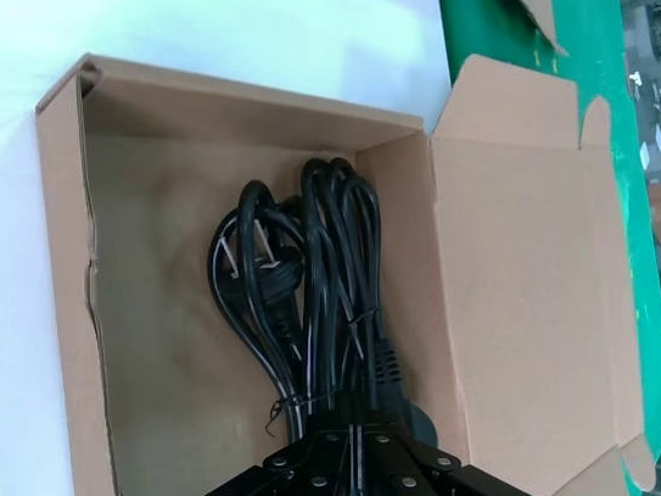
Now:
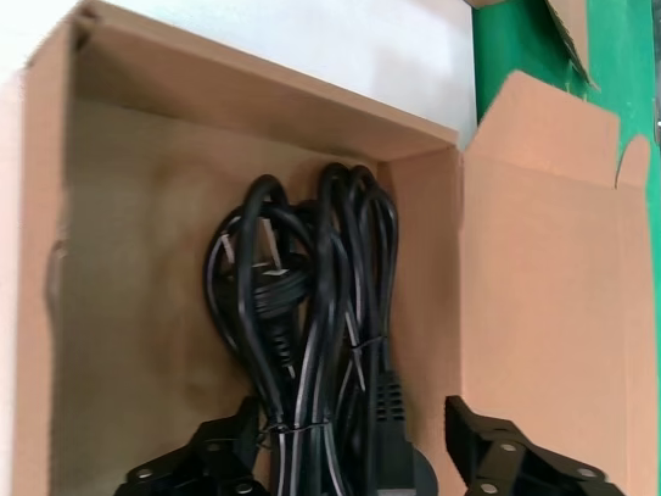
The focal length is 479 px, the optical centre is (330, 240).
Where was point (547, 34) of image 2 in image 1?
[511, 8]
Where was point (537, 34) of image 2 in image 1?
[502, 10]
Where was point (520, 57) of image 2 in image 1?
[485, 35]
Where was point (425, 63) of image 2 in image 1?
[400, 53]
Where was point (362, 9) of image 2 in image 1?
[337, 11]
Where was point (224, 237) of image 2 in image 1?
moved
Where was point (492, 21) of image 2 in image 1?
[457, 4]
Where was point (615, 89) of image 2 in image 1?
[584, 50]
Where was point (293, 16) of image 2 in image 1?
[278, 28]
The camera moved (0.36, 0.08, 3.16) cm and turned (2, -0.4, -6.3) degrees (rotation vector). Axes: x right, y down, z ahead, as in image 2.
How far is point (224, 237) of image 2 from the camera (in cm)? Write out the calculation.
In image 1: it moved, so can't triangulate
Depth: about 18.6 cm
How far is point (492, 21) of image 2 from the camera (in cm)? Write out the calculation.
In image 1: (457, 4)
Lens distortion: small
With the camera's turn undone = (457, 4) rotated by (-2, 0.4, 6.3) degrees = (482, 39)
Parallax in y = 39 - 21 = 18 px
Pixels from centre = 39 - 240 = -201 px
Depth = (focal length * move down - pixels from centre * move ahead) / parallax = (479 * 0.08 - (-201) * 3.16) / 18 = (38.32 - (-635.16)) / 18 = 673.48 / 18 = 37.4 cm
